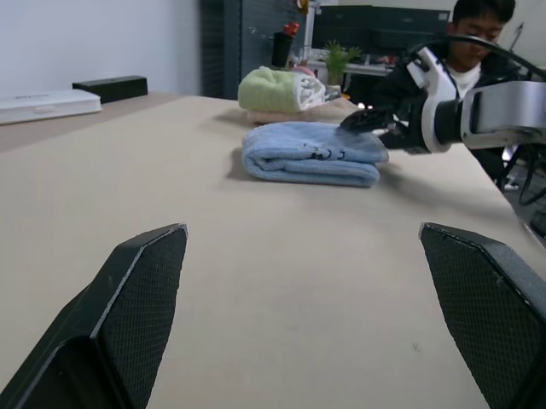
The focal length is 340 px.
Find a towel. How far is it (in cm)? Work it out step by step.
Pixel: (299, 152)
Edge pixels: (242, 148), (388, 158)
Span in the image = √((388 − 242)² + (158 − 148)²) = 146 px
True span ≈ 17.1 cm
Depth = focal length × true span / span in the image = 340 × 17.1 / 146 = 39.8 cm
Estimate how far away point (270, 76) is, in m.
0.61
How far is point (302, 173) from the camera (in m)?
0.38
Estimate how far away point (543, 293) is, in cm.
6.2
